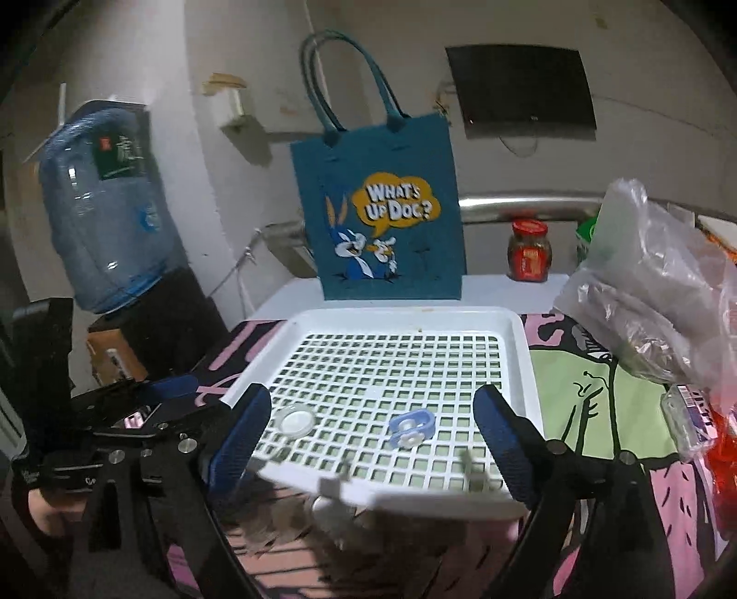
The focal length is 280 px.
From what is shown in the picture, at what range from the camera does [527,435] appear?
2.85 inches

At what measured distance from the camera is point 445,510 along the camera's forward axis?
14.4cm

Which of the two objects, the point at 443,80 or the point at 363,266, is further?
the point at 443,80

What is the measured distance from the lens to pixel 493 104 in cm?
103.9

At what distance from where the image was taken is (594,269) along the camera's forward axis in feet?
0.950

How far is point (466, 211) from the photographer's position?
47.2 cm

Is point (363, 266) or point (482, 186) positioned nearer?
point (363, 266)

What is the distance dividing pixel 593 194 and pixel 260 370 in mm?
641

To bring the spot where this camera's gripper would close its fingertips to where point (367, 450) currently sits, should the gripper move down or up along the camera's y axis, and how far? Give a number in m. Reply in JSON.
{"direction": "down", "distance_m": 0.086}

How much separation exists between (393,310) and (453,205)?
182 millimetres

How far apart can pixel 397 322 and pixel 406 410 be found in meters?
0.140

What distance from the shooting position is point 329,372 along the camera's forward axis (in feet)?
1.073

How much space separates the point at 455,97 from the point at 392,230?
1.250 m

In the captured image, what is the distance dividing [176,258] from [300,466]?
55.5 cm

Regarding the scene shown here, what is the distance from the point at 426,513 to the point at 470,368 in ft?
0.570

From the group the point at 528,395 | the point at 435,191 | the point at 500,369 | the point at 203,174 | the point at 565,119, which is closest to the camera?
the point at 528,395

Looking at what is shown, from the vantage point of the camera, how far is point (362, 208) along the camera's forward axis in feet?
1.461

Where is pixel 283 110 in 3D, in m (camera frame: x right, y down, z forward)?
(-0.246, -0.563, 0.630)

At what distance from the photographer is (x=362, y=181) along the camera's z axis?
0.424 meters

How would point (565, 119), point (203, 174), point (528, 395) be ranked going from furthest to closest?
1. point (565, 119)
2. point (203, 174)
3. point (528, 395)

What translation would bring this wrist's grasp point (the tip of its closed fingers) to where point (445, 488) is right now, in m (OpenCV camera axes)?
(0.056, 0.100, 0.050)

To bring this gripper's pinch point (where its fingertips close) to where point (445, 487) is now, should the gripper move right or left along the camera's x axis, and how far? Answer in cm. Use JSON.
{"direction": "right", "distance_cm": 5.6}

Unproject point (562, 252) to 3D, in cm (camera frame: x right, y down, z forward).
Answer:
(36.9, -11.0, 44.7)

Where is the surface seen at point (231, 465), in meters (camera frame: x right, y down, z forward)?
(-0.044, 0.049, 0.071)

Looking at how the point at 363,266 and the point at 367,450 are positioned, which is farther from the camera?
the point at 363,266

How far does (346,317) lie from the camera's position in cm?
39.7

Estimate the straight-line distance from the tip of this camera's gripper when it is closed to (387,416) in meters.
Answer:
0.143
